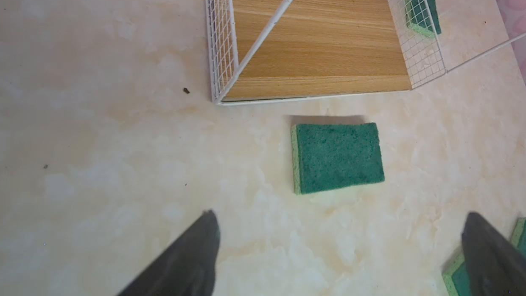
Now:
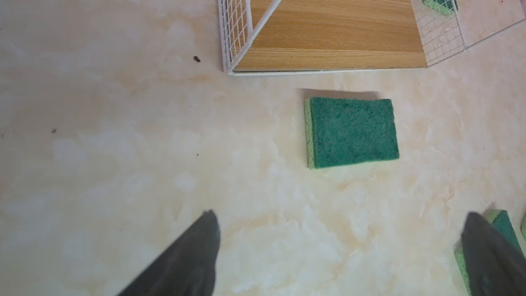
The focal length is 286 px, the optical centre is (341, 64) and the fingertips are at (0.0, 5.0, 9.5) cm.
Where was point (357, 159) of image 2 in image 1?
[343, 183]
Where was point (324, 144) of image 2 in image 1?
[310, 170]
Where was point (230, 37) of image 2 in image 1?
[218, 68]
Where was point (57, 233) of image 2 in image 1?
[47, 267]
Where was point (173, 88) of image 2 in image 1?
[162, 120]
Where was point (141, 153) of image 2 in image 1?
[130, 185]
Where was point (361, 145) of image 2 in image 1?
[347, 170]
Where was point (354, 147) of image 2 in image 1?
[340, 171]
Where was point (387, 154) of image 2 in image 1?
[372, 177]
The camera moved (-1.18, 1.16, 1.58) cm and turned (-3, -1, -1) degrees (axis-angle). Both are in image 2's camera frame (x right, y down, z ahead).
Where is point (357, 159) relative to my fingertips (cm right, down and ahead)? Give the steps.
Match in image 1: (343, 183)
Lens distortion: small
With the camera's turn undone = (343, 183) rotated by (3, 1, 1) degrees = (346, 166)
Disparity in x = 346 - 357 = -11 px
Pixels from centre = 346 - 341 = 5 px
Depth = (focal length * move right - pixels from centre * move ahead) / disparity = (286 * (-1.18) - 5 * 1.58) / (-11) = (-337.48 - 7.9) / (-11) = -345.38 / (-11) = 31.4 cm
Right of the camera ≈ 1.8 cm
Down from the camera ≈ 9.8 cm
Offset = (right, down, depth) - fingertips = (1.8, 9.8, 31.4) - (0.0, 5.0, 9.5) = (1.8, 4.8, 21.9) cm
Would the fingertips close on that exact spot? no
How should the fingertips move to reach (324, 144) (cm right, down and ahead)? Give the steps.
Match in image 1: (310, 170)
Lens distortion: small
With the camera's turn undone = (310, 170) rotated by (3, 1, 1) degrees = (314, 153)
Disparity in x = 314 - 324 = -10 px
Pixels from centre = 314 - 341 = -27 px
Depth = (focal length * move right - pixels from centre * move ahead) / disparity = (286 * (-1.18) - (-27) * 1.58) / (-10) = (-337.48 - (-42.66)) / (-10) = -294.82 / (-10) = 29.5 cm
Right of the camera ≈ -1.7 cm
Down from the camera ≈ 7.7 cm
Offset = (right, down, depth) - fingertips = (-1.7, 7.7, 29.5) - (0.0, 5.0, 9.5) = (-1.7, 2.7, 20.0) cm
Would the fingertips close on that exact spot? no
